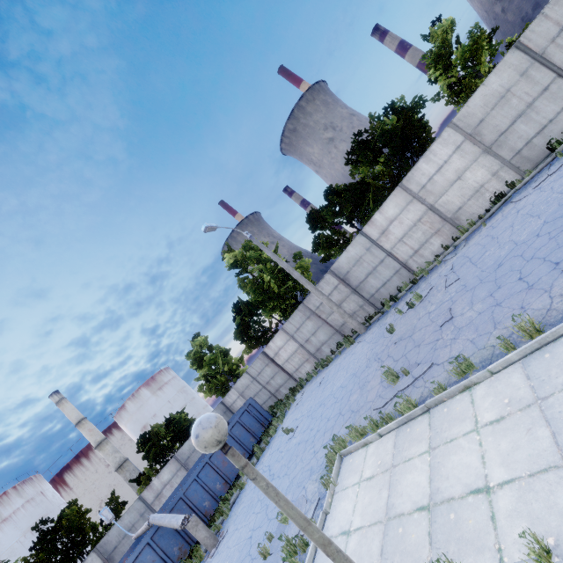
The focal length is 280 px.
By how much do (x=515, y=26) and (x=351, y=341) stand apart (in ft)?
293

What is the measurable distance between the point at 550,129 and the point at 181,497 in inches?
885

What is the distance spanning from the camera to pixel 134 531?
684 inches

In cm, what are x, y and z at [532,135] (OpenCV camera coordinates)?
(964, -562, 1080)

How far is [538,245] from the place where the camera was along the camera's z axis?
6.93m

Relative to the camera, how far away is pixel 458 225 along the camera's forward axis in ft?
42.4

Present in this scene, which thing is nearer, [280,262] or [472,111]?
[472,111]

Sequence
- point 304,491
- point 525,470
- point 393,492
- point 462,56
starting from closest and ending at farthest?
point 525,470, point 393,492, point 304,491, point 462,56

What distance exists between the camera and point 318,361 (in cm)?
1928

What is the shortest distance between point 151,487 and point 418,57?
104 meters

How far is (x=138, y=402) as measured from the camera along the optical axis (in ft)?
167

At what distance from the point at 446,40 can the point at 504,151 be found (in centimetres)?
738

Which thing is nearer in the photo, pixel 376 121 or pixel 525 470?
pixel 525 470

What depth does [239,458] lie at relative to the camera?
2.44 meters

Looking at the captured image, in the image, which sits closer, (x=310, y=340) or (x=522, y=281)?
(x=522, y=281)

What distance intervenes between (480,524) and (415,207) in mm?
12545

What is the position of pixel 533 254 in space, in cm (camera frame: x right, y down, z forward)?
(613, -65, 685)

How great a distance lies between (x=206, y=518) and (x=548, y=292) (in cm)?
1672

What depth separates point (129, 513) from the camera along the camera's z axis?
1784cm

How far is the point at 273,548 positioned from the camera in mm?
7266

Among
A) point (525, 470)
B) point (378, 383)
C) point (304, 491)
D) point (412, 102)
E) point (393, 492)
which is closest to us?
point (525, 470)

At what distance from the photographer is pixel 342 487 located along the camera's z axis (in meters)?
6.65

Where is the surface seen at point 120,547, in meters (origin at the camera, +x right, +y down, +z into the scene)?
(-9.54, 15.73, 16.64)
